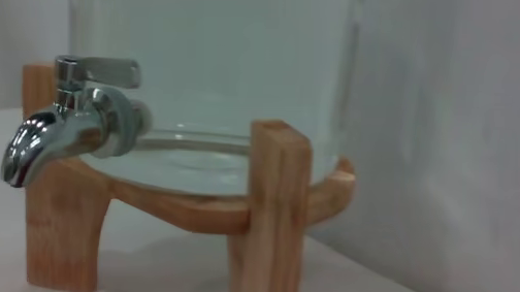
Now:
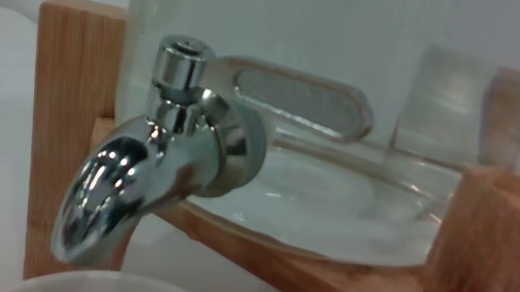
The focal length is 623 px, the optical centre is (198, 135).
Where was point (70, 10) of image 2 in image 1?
[40, 67]
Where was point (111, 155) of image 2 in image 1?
[32, 122]
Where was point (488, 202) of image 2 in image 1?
[260, 136]
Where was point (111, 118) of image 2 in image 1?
hidden
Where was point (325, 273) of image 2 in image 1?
[184, 201]
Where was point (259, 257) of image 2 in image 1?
[147, 198]
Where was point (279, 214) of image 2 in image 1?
[162, 173]
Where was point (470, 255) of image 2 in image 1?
[259, 172]
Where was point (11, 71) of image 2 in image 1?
hidden
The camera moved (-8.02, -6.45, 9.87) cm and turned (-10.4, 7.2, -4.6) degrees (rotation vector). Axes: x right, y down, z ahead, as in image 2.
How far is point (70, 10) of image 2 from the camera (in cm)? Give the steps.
Match in image 1: (40, 67)
Lens distortion: small
With the camera's turn undone = (40, 67) rotated by (10.4, -7.2, 4.6) degrees = (-44, -74)
Shift in x = -44 - 70 = -114 px
Pixels from centre = -44 - 198 = -242 px
Depth = (focal length * move right - pixels from centre * move ahead) / shift = (623 * (-8.02) - (-242) * 9.87) / (-114) = (-4996.46 - (-2388.54)) / (-114) = -2607.92 / (-114) = 22.9 cm
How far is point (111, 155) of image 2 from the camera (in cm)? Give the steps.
Match in image 1: (32, 122)
Lens distortion: small
With the camera's turn undone = (32, 122) rotated by (10.4, -7.2, 4.6) degrees = (-54, -14)
Shift in y = -14 - 155 = -169 px
Pixels from centre = -14 - 135 = -149 px
Depth = (focal length * move down - pixels from centre * move ahead) / shift = (623 * (-6.45) - (-149) * 9.87) / (-169) = (-4018.35 - (-1470.63)) / (-169) = -2547.72 / (-169) = 15.1 cm
